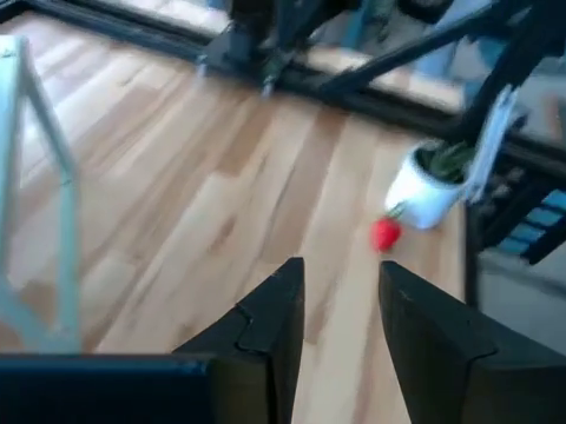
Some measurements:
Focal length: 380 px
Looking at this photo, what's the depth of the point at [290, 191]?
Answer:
Approx. 0.465 meters
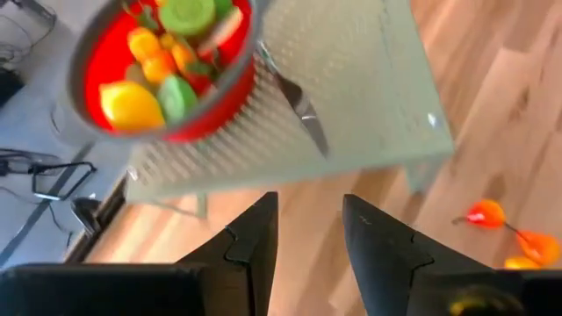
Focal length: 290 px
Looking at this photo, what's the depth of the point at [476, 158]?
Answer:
Approx. 0.361 meters
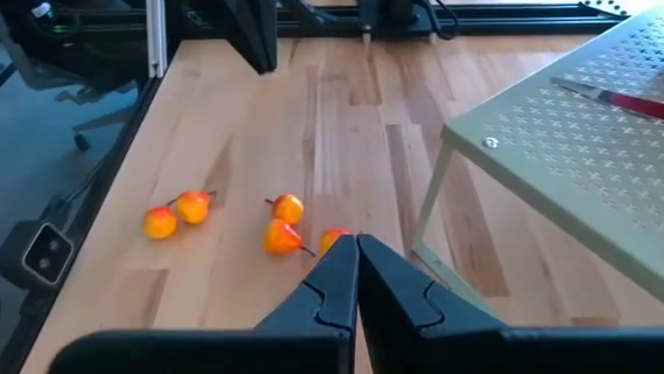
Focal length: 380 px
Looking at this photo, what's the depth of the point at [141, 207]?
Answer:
Approx. 0.395 meters
